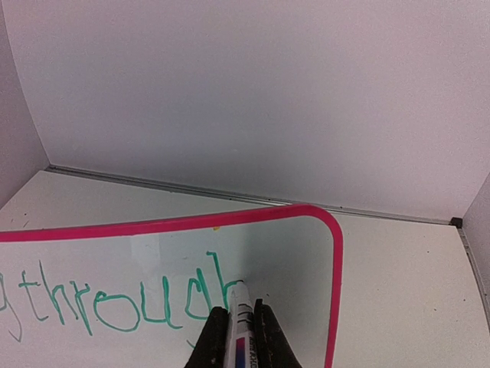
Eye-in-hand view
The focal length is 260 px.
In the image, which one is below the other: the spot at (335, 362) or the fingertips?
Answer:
the spot at (335, 362)
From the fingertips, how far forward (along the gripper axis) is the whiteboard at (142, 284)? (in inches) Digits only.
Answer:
1.3
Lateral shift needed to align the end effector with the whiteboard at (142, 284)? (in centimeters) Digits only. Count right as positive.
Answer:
-5.5
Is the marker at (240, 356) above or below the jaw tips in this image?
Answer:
below
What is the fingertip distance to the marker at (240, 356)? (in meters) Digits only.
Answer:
0.031
